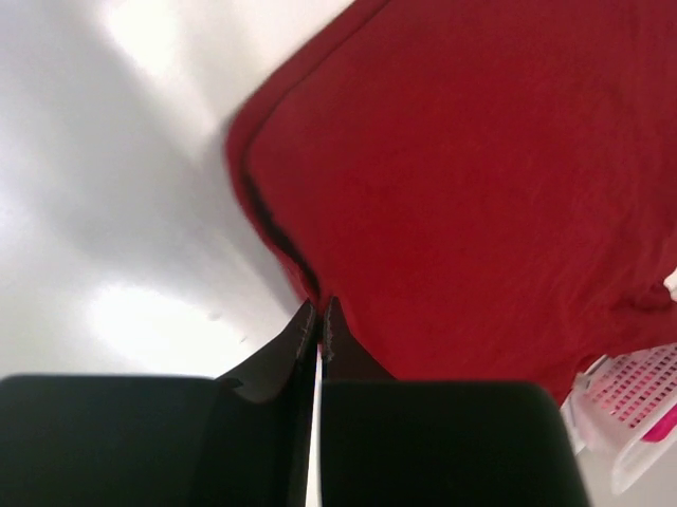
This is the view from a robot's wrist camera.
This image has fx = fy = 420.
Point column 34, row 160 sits 165 mm from the camera.
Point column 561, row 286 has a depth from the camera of 428 mm.
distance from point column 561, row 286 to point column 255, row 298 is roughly 331 mm
